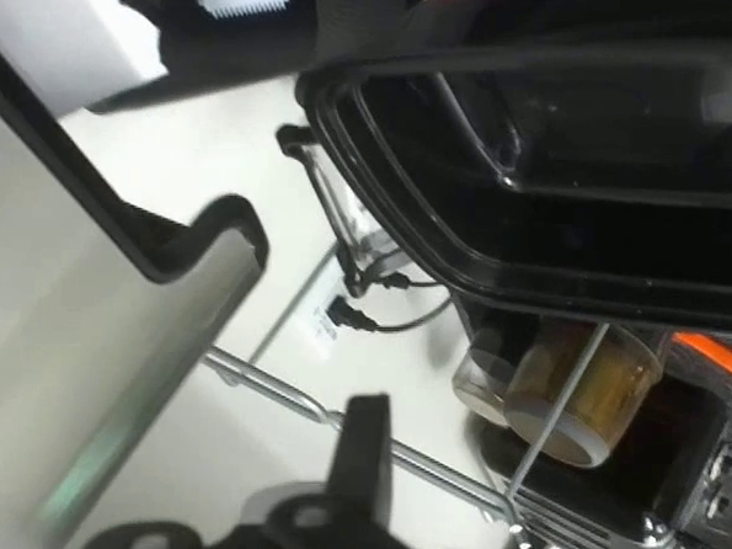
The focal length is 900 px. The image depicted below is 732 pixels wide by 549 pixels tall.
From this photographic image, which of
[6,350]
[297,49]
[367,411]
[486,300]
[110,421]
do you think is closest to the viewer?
[367,411]

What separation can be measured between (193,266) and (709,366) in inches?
30.13

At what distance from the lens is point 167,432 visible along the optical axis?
0.66 m

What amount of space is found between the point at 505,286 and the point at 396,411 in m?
0.53

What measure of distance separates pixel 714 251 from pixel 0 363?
0.843 feet

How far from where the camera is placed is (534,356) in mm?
753

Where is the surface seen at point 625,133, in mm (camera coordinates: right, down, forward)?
(101, -55, 344)

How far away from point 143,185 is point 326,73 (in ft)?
0.71

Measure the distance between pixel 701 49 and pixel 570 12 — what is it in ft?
0.19

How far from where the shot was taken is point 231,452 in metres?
0.72

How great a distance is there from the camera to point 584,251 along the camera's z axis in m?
0.38

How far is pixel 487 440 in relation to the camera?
107.1 cm

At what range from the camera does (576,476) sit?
3.275 feet

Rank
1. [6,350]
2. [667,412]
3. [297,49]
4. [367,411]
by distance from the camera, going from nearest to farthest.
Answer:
[367,411]
[6,350]
[297,49]
[667,412]

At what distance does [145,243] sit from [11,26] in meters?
0.08

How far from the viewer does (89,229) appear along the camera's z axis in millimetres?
253

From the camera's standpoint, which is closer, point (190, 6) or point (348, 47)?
point (190, 6)

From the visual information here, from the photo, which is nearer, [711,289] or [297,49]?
[711,289]

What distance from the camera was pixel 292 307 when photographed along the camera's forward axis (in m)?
0.55

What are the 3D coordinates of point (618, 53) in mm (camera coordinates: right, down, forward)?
(77, -67, 271)

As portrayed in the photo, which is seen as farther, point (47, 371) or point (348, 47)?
point (348, 47)

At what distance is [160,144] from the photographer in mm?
527

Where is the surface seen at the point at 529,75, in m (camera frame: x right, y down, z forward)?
(0.062, -0.075, 0.339)
